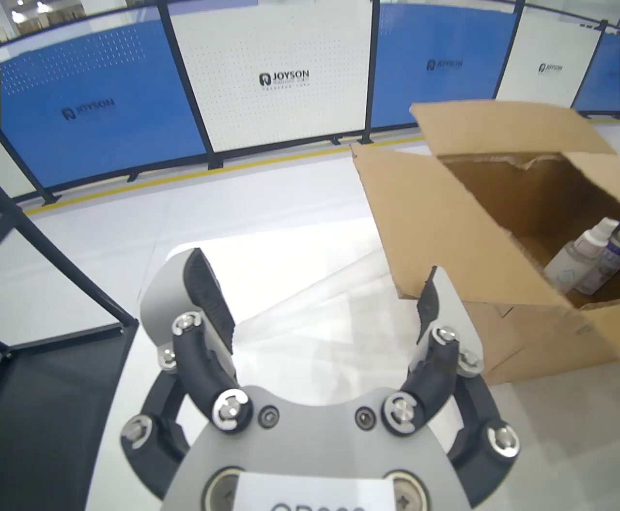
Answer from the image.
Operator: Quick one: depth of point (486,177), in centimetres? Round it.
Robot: 31 centimetres
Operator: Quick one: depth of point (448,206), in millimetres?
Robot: 209 millimetres
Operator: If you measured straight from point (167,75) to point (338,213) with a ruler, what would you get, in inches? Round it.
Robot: 62 inches
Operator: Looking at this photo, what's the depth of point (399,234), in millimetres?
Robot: 174 millimetres
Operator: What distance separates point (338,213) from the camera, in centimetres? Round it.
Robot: 152 centimetres
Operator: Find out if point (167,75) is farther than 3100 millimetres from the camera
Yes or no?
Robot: no
